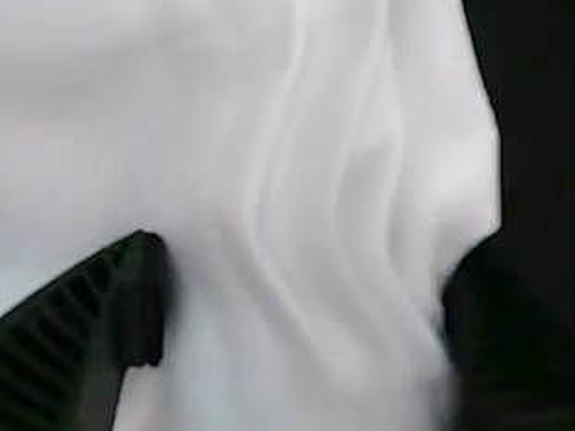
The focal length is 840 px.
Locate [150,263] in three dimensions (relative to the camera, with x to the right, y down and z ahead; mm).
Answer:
(-20, 7, 125)

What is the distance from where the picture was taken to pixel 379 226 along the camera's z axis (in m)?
0.127

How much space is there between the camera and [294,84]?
0.411 feet

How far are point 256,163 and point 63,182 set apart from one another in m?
0.031

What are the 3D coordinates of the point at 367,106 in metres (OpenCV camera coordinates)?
(0.012, -0.016, 0.124)

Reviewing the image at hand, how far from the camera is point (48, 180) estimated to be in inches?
5.14

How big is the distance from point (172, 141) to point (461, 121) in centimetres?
4.3

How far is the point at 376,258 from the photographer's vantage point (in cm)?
12.8

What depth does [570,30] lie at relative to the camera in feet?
0.419

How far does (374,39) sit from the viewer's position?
4.84 inches

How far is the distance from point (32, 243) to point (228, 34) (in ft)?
0.151

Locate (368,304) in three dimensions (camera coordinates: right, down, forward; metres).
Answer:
(0.012, 0.013, 0.129)

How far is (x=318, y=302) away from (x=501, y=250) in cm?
2.8

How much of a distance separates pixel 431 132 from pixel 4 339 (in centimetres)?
6.6

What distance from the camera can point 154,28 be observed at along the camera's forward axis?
0.124 meters

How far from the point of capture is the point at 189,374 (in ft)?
0.443

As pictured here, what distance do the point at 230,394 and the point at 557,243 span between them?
55mm

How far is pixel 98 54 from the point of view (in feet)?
0.409
